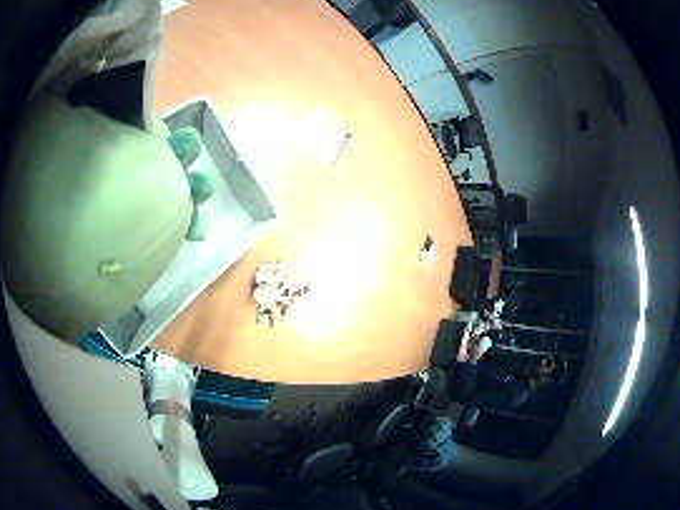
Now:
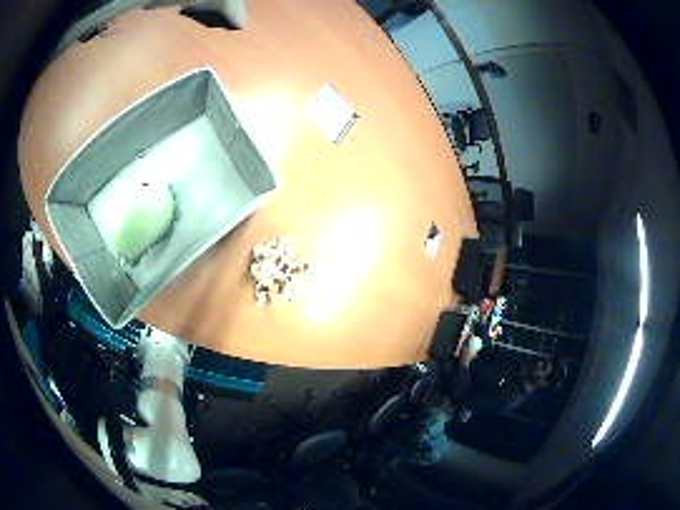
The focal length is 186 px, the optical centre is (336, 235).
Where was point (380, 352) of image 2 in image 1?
[381, 364]
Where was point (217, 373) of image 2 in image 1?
[222, 393]
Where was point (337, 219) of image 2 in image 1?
[334, 239]
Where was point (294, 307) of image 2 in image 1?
[297, 328]
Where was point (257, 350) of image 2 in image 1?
[261, 370]
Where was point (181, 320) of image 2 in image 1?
[188, 345]
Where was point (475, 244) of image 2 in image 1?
[470, 252]
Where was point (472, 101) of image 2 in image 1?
[461, 110]
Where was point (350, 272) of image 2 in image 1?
[348, 289]
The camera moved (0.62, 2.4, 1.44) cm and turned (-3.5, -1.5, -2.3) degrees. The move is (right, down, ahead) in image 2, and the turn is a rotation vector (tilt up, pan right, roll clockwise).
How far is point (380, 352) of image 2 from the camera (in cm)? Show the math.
In image 1: (381, 364)
Lens distortion: too large to triangulate
Depth by eye ≈ 74.9 cm
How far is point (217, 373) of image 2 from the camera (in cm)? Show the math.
In image 1: (222, 393)
Lens distortion: too large to triangulate
Depth by eye ≈ 37.3 cm
